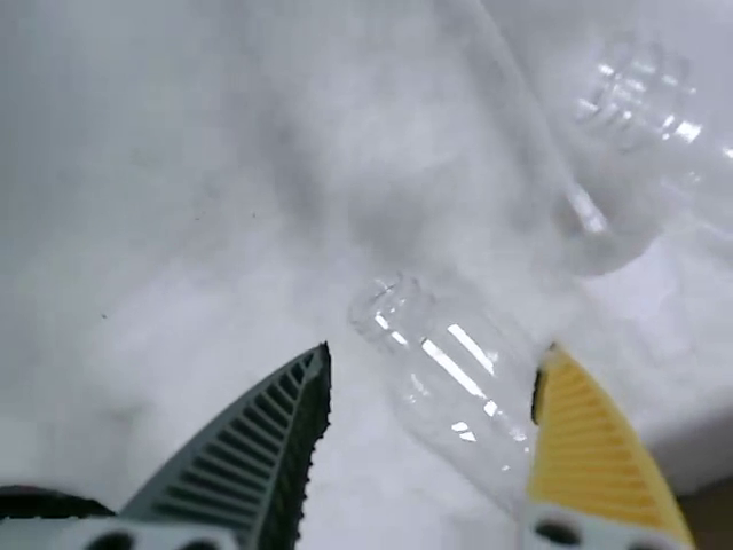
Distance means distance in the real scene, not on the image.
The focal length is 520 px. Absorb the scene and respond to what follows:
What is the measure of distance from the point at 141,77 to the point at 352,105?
0.05 meters

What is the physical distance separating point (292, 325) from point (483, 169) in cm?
7.5

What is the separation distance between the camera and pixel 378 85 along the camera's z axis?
127 mm

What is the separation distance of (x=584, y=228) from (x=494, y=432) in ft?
0.27

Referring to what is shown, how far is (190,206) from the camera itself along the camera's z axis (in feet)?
0.47

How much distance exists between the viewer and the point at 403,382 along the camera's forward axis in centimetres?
17.3

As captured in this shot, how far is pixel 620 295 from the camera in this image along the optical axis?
0.15 m

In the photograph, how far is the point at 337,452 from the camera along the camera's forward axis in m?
0.19

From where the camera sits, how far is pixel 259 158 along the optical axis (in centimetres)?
13.7

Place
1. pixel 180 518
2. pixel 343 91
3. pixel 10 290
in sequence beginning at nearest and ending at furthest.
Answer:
pixel 180 518 < pixel 343 91 < pixel 10 290

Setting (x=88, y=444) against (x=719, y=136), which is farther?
(x=88, y=444)

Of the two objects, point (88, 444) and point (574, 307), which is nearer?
point (574, 307)

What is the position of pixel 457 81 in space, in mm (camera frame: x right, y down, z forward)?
(22, -47, 126)

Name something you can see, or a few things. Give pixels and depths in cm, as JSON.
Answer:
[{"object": "bottle", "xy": [452, 372], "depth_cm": 17.1}]

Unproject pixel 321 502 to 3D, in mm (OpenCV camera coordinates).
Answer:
(-18, 88, 201)

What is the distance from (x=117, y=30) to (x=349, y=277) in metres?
0.09

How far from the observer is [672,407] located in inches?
6.74

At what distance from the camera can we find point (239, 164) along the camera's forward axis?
0.14 meters
